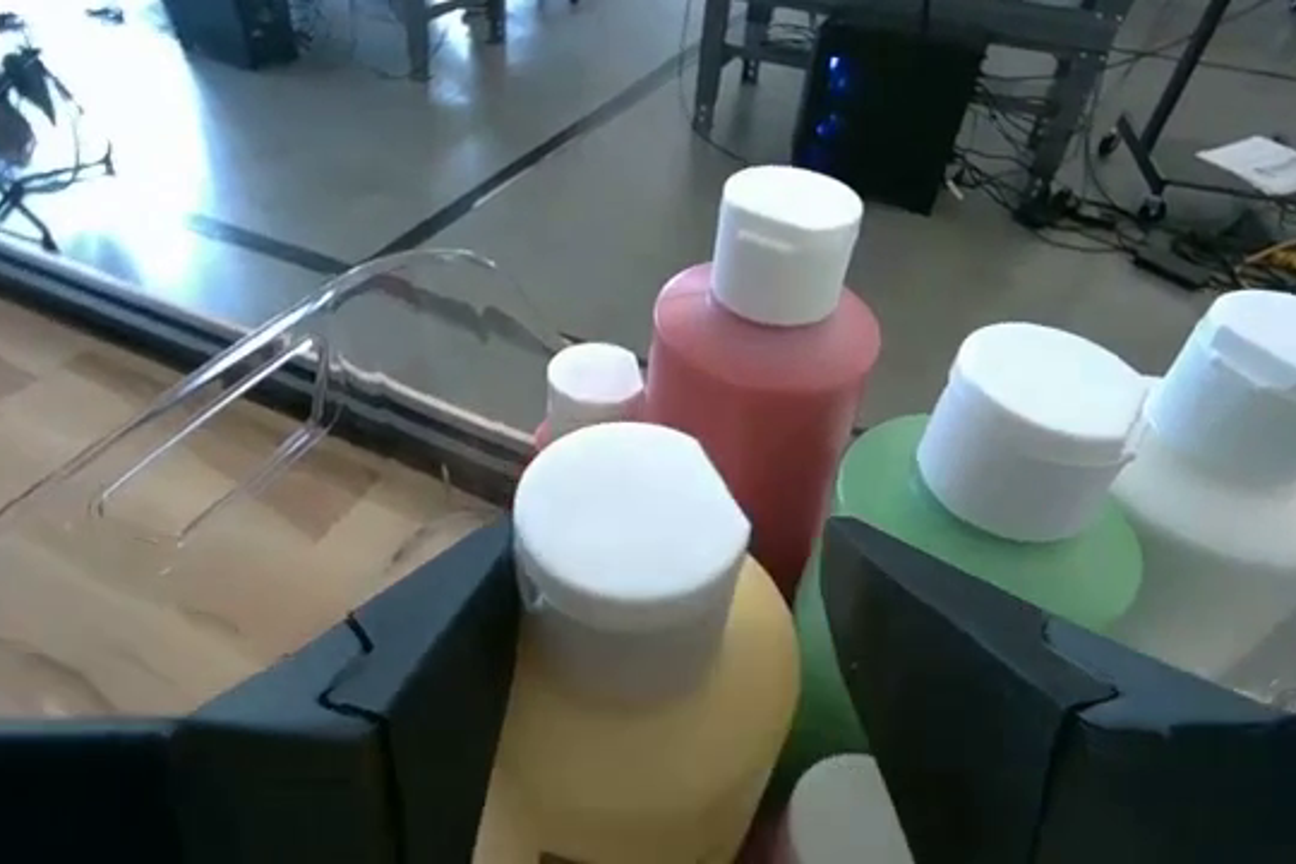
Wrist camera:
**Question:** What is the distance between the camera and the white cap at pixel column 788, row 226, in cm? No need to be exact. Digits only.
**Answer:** 14

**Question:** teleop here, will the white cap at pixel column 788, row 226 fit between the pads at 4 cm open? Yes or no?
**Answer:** yes

